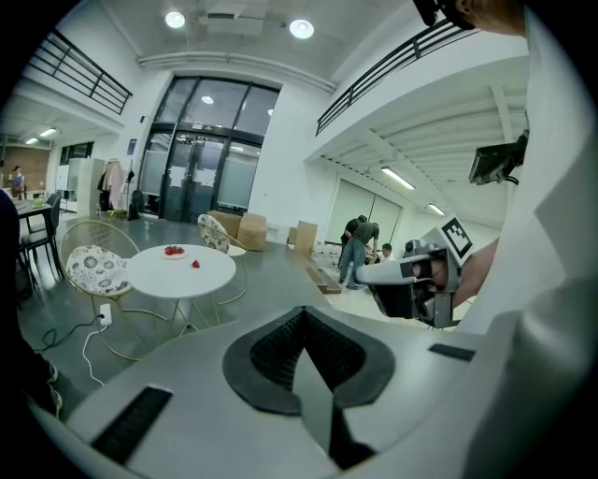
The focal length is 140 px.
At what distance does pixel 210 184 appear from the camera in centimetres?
338.6

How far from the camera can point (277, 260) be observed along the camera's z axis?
275.1 centimetres

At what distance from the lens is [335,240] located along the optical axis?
4.701 meters

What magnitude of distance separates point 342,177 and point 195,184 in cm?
431.4

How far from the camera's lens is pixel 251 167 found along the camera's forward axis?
358.7 centimetres

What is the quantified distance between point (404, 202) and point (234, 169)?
251.53 inches

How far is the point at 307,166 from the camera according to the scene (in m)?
3.728

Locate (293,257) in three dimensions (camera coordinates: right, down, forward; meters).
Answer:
(-0.163, 0.439, 3.232)

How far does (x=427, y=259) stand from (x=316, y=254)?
4.097m

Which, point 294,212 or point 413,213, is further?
point 413,213

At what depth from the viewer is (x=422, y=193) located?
3626 mm

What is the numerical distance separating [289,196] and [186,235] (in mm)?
2732

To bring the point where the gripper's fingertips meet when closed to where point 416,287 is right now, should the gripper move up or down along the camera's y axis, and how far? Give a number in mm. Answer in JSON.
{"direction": "down", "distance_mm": 21}

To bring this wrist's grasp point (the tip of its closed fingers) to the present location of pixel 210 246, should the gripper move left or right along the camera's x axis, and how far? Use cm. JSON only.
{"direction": "left", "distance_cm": 80.7}

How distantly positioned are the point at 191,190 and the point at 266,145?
2.424 meters

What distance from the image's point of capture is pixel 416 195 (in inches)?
164.06

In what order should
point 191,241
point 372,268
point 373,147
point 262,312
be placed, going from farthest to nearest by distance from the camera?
point 191,241 → point 373,147 → point 262,312 → point 372,268

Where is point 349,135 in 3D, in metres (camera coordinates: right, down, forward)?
(0.830, -1.758, 2.018)

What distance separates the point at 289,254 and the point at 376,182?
12.997 feet

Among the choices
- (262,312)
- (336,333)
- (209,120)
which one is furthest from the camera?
(209,120)

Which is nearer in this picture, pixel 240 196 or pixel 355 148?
pixel 355 148

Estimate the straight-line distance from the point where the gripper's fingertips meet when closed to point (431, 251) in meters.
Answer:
0.180

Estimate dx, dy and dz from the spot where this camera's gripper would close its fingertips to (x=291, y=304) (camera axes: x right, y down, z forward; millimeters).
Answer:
(-109, 692, 1404)

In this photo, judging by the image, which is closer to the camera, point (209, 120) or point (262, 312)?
point (262, 312)

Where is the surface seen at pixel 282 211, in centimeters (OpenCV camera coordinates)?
(-50.3, -73.8, 382.8)

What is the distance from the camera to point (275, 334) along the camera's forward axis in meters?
0.075

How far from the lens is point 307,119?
10.833ft
